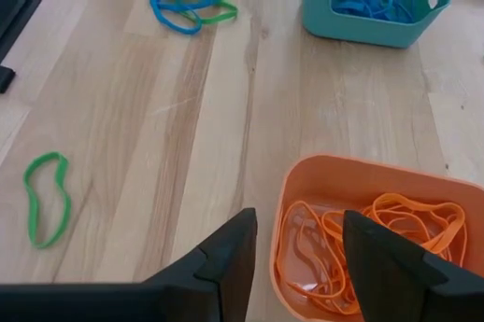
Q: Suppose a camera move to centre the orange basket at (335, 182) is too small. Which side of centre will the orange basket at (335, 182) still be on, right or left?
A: Right
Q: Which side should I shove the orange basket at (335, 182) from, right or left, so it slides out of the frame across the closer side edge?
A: Left
